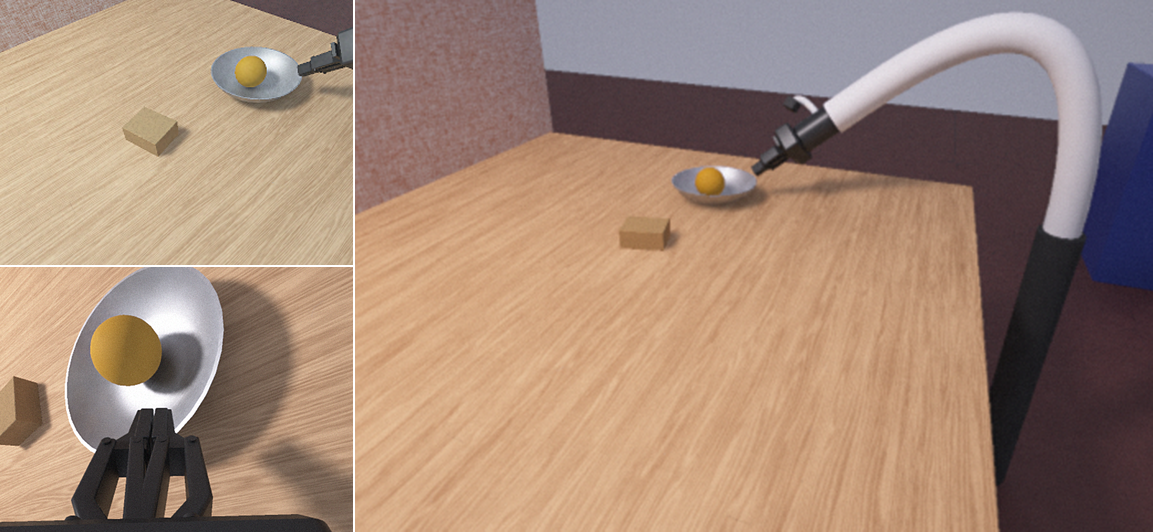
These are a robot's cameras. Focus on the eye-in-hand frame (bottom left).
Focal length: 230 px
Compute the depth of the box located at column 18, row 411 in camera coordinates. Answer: It's roughly 0.329 m from the lens.
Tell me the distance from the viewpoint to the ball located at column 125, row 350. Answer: 0.193 m, roughly.
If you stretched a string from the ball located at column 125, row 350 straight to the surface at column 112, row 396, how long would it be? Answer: The distance is about 0.087 m.
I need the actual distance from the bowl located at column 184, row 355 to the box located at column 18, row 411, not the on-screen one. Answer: About 0.257 m apart.
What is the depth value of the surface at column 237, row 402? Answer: Approximately 0.193 m.
